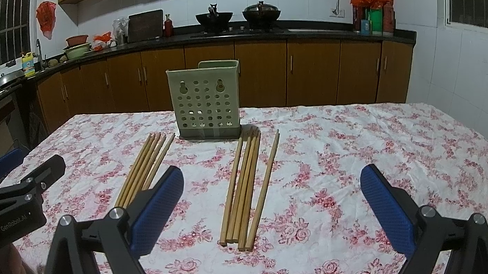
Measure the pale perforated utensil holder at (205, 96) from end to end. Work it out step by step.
Actual size ≈ 15.7 cm
Edges: (202, 61), (204, 138)
Apparent size = √((204 − 202)² + (138 − 61)²) = 77 px
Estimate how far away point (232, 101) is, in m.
0.391
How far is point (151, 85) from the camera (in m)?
1.510
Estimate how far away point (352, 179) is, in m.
0.299
